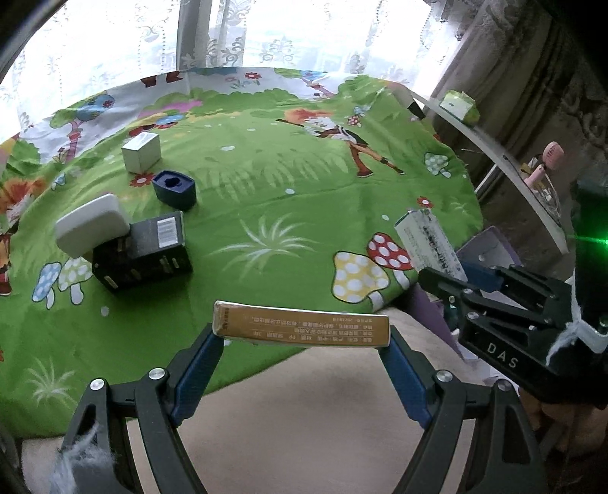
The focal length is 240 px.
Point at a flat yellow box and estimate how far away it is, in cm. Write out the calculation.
Position in the image: (300, 329)
Edge pixels: (299, 345), (302, 309)
Size in pixels = √((302 − 299)² + (345 − 309)²) = 36 px
True size ≈ 1.5 cm
Distance = focal length × true size ÷ size in pixels = 240 × 1.5 ÷ 36 = 10.0 cm
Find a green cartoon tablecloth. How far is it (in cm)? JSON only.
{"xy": [285, 198], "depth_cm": 25.5}
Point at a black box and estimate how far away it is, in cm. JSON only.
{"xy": [143, 253], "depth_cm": 14.3}
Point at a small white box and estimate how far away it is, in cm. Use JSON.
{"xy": [141, 152], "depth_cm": 21.6}
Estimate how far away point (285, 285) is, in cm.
19.7
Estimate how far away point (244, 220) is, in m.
0.226
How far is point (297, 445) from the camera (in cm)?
12.4
